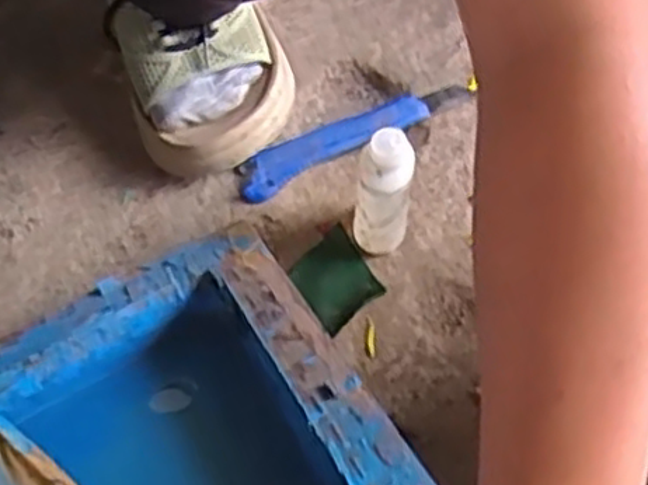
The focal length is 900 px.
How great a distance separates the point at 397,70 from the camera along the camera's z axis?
619 millimetres

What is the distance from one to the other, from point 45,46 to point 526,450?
512 mm

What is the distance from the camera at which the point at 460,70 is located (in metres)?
0.619

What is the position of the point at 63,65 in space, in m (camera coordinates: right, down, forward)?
(-0.185, -0.127, 0.641)

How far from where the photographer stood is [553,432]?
0.807ft

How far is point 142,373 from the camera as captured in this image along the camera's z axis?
484 mm

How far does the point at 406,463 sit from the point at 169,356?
17.0 centimetres

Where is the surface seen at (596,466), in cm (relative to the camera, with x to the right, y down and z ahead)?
(7.4, 6.1, 24.4)

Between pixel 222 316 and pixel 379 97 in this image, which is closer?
pixel 222 316

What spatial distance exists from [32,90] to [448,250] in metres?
0.310

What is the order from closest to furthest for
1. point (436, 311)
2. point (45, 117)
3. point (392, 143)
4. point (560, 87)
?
point (560, 87) → point (392, 143) → point (436, 311) → point (45, 117)

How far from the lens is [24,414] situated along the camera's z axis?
483 mm

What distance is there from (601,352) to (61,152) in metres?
0.437

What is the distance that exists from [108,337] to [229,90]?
17.5 cm

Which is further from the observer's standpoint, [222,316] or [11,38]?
[11,38]

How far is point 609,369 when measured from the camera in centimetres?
24.7

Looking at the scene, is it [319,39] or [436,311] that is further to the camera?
[319,39]

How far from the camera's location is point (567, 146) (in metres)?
0.249

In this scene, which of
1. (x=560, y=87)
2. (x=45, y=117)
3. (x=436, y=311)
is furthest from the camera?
(x=45, y=117)

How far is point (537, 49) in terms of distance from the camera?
0.248m

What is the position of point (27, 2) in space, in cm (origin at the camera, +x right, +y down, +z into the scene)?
(-21.8, -17.7, 66.0)

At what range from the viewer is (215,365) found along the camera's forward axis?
473mm

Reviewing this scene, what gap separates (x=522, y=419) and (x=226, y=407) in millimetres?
231
